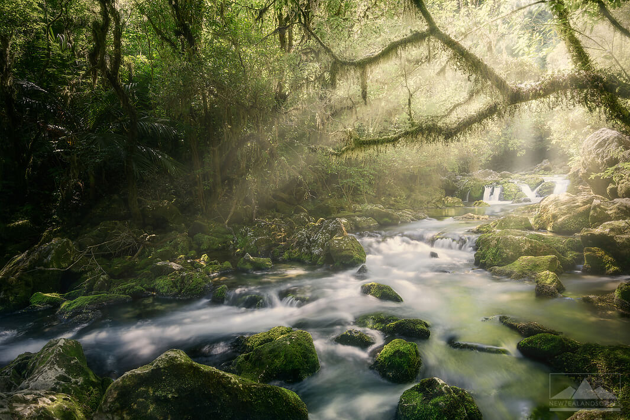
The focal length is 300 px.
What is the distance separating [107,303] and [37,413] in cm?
495

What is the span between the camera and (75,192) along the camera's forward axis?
33.7 feet

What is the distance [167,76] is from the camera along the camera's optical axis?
317 inches

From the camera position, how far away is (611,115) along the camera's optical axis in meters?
4.54

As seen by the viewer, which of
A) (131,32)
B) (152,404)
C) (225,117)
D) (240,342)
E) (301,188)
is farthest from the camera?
(301,188)

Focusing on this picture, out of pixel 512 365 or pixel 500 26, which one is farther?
pixel 500 26

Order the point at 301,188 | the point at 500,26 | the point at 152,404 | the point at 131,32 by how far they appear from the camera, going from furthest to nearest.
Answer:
1. the point at 301,188
2. the point at 131,32
3. the point at 500,26
4. the point at 152,404

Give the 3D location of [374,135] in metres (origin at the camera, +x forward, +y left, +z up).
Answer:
(8.82, -1.75, 2.22)

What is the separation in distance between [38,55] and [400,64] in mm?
11313

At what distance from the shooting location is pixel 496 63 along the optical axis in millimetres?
7766

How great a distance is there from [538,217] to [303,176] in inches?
372

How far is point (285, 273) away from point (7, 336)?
19.9ft

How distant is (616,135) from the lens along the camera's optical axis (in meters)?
10.4

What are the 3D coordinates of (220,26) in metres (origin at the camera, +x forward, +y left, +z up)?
(8.45, 2.67, 5.20)

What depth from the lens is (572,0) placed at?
3840mm

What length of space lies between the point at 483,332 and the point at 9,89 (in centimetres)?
1334

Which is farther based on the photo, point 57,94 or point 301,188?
point 301,188

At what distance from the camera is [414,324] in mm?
5438

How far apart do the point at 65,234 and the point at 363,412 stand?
10255 millimetres

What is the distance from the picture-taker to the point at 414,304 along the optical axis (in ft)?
22.5

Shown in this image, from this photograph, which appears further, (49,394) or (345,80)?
(345,80)

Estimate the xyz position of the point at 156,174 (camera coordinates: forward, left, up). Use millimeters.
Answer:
(11328, 6035, 1340)

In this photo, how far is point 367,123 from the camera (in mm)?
11008
